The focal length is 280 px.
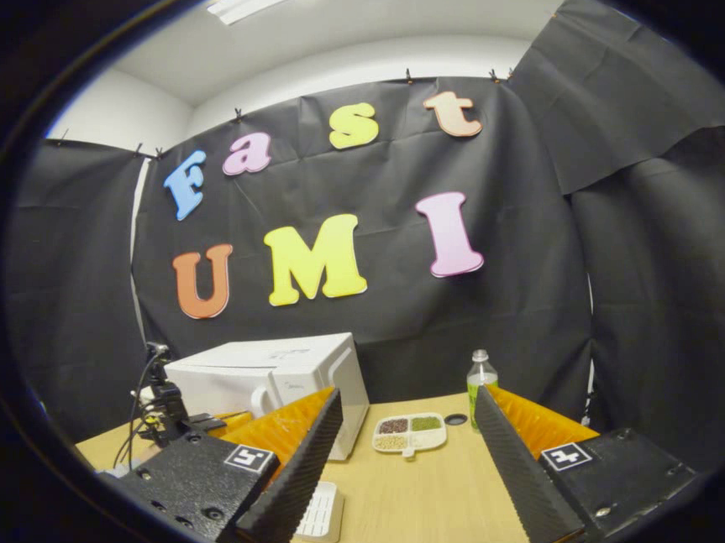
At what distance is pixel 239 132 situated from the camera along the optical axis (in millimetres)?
1005

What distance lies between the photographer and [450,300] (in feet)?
2.584

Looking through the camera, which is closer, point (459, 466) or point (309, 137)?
point (459, 466)

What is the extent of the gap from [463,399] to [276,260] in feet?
2.595

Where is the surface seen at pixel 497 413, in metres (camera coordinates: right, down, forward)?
(0.061, 0.076, 0.098)

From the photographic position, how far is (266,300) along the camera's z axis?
915 millimetres

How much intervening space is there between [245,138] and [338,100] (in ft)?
1.479

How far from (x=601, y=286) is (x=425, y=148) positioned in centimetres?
79.4

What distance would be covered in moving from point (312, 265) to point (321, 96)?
89.5 centimetres

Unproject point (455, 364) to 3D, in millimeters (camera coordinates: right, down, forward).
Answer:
(288, 334, 766)

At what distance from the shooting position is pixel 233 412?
0.434 metres

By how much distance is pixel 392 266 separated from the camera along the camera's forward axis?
0.848m

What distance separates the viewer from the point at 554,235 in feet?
2.329

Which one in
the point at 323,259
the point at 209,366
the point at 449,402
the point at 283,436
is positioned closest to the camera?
the point at 283,436

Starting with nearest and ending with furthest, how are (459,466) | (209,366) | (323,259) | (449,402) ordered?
1. (459,466)
2. (209,366)
3. (449,402)
4. (323,259)

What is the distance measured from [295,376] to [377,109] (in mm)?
1088

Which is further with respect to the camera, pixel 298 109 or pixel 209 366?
pixel 298 109

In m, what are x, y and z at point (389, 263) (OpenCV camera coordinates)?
(0.085, -0.027, 0.852)

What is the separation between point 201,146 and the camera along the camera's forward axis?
99.4 cm

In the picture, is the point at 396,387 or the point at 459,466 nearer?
the point at 459,466

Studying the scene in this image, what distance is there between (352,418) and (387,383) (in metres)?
0.312

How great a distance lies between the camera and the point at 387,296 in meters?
0.837

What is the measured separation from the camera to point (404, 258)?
840 mm
